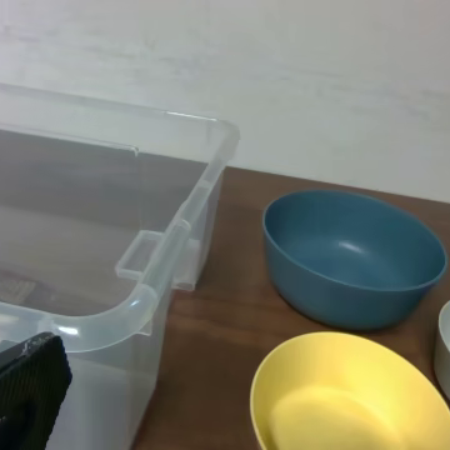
**Question:** With the camera held level facing south, which way from centre lies the container at (356, 258), east or west?
**Answer:** west

**Question:** After exchanging the two side halves of this picture, would the left half contain the container at (356, 258)?
**Answer:** yes

**Question:** To look directly at the yellow cup, should a person facing the camera head-on turn left or right?
**Answer:** left

**Question:** To remove the yellow cup from the shot by discarding one half, left or right, which half goes?
**Answer:** right

